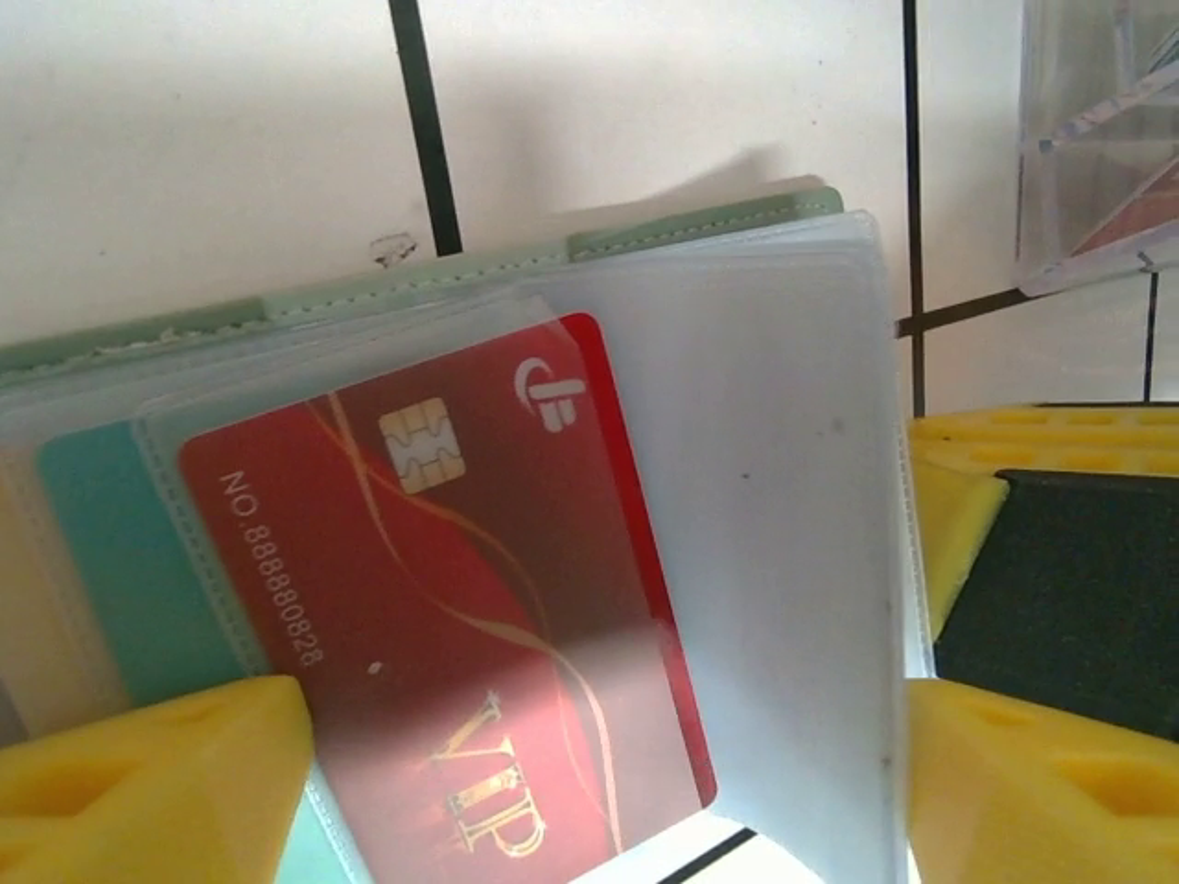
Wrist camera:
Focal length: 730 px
In this picture, how far from the camera is the red card located at (461, 627)?
[A] 5.1 centimeters [B] 9.5 centimeters [C] 1.4 centimeters [D] 2.7 centimeters
Answer: [B]
I'm wondering whether the teal card located at (102, 553) is less wide than 3 centimeters.
[A] No [B] Yes
Answer: [B]
Give an estimate of the distance between the red card located at (461, 627) and the teal card located at (102, 553).
[A] 2.6 centimeters [B] 4.2 centimeters
Answer: [B]
Estimate how far from the lens the teal card located at (102, 553) is.
[A] 5.8 centimeters [B] 8.2 centimeters
Answer: [B]
Longest visible extent of the teal card located at (102, 553)?
[A] 6.6 centimeters [B] 3.3 centimeters
Answer: [B]
